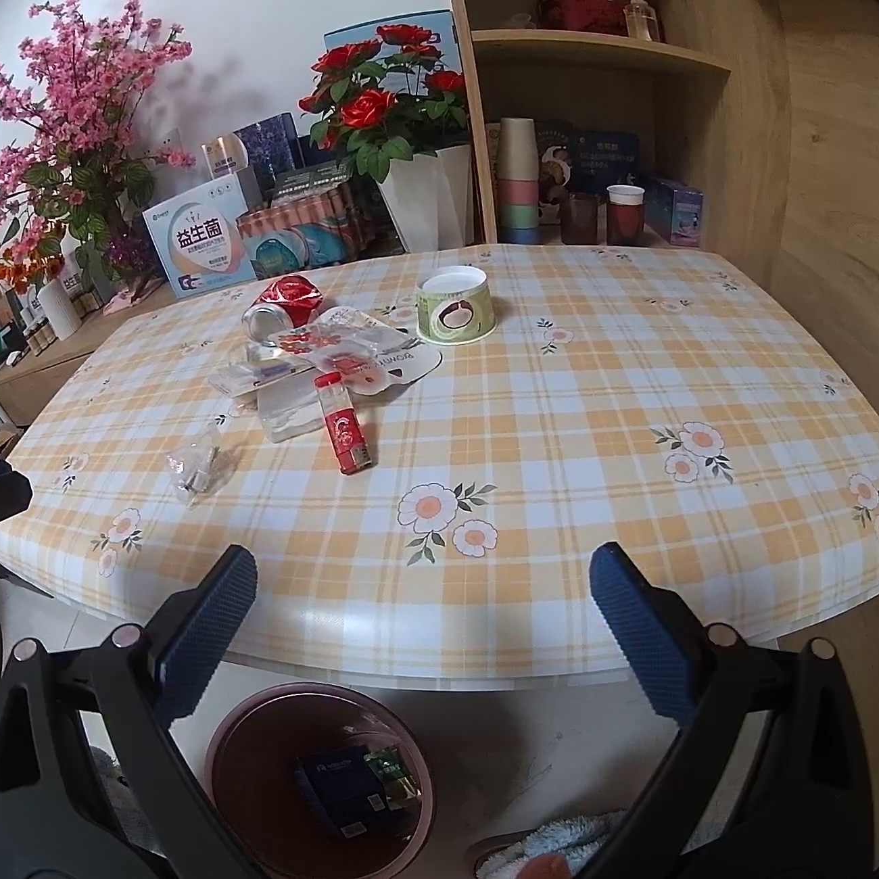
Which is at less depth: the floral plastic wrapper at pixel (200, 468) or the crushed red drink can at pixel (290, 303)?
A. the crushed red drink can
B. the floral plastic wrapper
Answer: B
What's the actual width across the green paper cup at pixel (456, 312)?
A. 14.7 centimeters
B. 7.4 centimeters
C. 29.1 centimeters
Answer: B
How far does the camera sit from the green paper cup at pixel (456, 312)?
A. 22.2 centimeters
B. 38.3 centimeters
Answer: B
